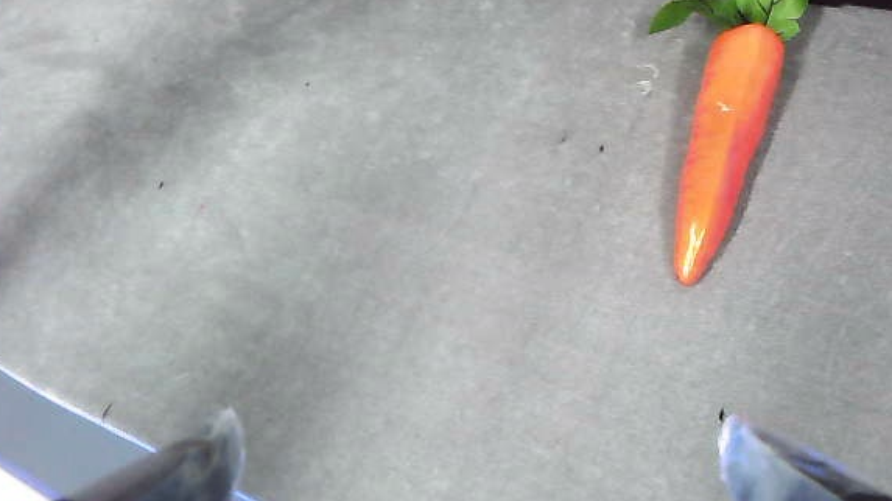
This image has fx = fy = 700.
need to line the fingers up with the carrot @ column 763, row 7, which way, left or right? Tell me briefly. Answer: Should be right.
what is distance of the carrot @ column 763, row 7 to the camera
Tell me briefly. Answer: Roughly 0.378 meters.
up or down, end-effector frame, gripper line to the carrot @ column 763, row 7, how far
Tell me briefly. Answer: Just 0.083 meters up.
